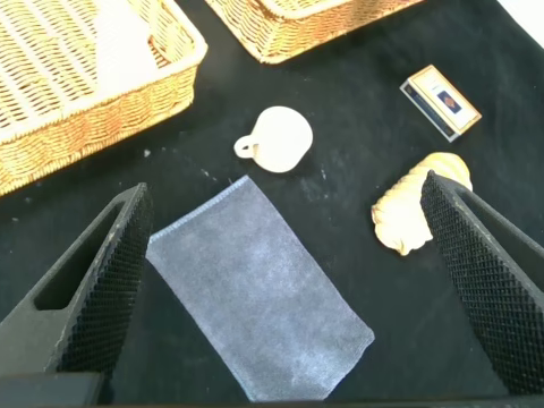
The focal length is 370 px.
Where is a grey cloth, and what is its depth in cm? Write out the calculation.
Location: (288, 334)
Edge pixels: (208, 338), (314, 262)
Apparent span = sqrt((314 - 208)**2 + (338 - 262)**2) = 130 px
Physical span ~ 11.0 cm
Distance from the camera = focal length * physical span / apparent span = 370 * 11.0 / 130 = 31.3 cm
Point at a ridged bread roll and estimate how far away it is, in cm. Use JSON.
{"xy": [398, 217], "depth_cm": 35.3}
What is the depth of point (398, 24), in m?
0.536
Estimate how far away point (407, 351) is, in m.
0.320
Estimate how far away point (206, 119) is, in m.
0.364
